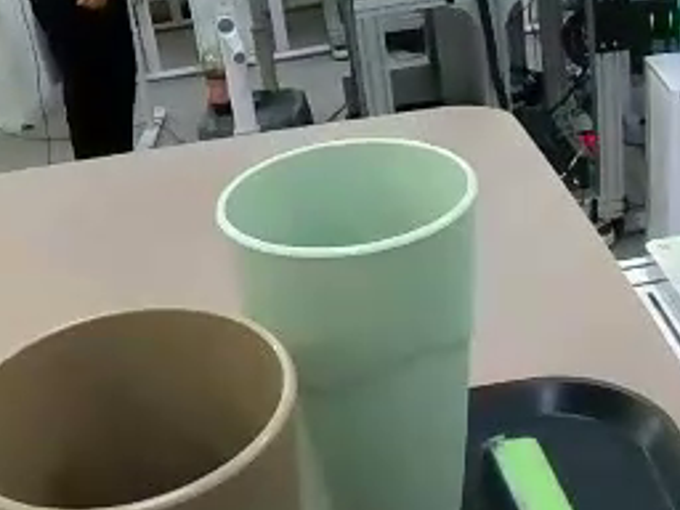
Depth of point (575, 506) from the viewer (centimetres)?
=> Roughly 39.8 cm.
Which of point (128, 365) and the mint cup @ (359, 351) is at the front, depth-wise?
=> It's point (128, 365).
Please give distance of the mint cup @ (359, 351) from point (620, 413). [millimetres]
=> I get 190 mm.
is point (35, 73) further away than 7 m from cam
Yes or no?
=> no
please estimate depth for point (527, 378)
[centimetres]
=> Roughly 48.5 cm.
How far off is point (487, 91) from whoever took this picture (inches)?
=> 97.0 in from the camera.
